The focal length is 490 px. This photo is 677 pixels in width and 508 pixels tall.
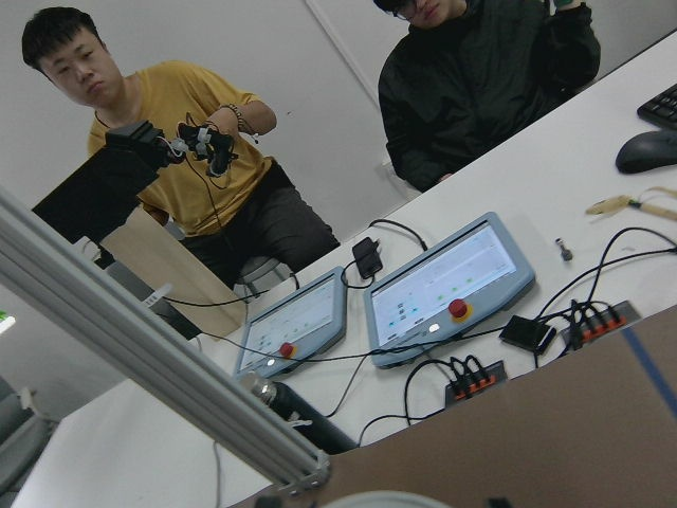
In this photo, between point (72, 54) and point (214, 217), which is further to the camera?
point (214, 217)

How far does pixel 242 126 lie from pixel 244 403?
1.088m

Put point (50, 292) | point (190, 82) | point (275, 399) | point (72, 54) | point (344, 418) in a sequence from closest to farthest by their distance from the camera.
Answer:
point (50, 292), point (275, 399), point (344, 418), point (72, 54), point (190, 82)

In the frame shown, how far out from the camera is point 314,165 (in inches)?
95.72

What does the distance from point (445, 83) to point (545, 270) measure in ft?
2.590

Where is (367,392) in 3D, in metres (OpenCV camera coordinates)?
(0.047, 0.235, 0.824)

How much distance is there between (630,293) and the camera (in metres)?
0.643

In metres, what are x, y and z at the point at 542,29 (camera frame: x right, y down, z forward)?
(0.537, -0.593, 1.296)

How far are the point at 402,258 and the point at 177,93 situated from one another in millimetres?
890

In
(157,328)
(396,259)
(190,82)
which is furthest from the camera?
(190,82)

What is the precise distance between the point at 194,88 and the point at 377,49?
3.237ft

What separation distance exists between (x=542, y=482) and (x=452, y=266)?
46.1 centimetres

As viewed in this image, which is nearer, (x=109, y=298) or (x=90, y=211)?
(x=109, y=298)

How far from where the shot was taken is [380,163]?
2.427 meters

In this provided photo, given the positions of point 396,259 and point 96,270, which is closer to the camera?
point 96,270

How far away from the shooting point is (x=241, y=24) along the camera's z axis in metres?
2.073

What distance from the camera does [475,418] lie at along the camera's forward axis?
0.533 metres

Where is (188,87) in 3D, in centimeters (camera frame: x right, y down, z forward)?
(-45.0, -49.2, 145.7)

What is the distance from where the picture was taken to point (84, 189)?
42.20 inches

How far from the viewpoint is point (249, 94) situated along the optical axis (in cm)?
153.3

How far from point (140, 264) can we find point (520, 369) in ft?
2.974

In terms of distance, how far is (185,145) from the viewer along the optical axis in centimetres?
108.6

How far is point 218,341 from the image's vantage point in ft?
4.305
